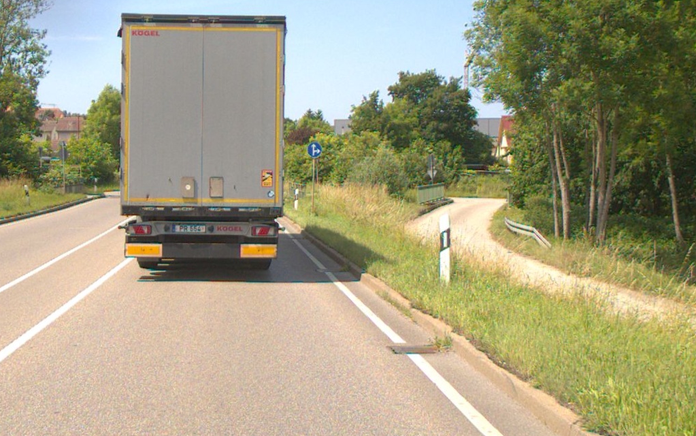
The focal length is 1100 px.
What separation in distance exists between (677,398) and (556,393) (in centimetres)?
115

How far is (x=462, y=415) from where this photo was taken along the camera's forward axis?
759 cm

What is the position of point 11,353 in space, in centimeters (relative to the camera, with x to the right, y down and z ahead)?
(-307, 118, 982)

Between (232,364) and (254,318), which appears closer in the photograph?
(232,364)

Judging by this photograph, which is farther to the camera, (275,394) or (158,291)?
(158,291)

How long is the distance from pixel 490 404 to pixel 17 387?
348cm

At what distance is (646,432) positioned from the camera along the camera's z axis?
624 centimetres

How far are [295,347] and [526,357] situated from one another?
264 cm

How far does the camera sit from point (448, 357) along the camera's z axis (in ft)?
32.9

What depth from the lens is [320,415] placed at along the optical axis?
24.3 feet

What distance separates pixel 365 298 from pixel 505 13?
20.6 m

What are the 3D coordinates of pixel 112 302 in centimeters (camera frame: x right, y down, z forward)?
(-306, 105, 1411)

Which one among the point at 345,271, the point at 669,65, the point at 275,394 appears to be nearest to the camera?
the point at 275,394

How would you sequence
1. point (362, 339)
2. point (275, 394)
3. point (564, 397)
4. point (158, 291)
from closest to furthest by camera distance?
1. point (564, 397)
2. point (275, 394)
3. point (362, 339)
4. point (158, 291)

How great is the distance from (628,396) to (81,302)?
878 cm

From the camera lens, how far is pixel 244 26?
16452 mm

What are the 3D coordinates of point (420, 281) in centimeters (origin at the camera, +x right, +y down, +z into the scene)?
(95, 80, 1461)

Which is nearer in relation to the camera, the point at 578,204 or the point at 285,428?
the point at 285,428

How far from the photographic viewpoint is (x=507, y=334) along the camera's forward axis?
9.58 m

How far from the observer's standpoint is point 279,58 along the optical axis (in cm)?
1618

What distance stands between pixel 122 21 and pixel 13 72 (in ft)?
201

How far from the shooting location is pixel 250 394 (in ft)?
26.8

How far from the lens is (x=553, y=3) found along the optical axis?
110ft
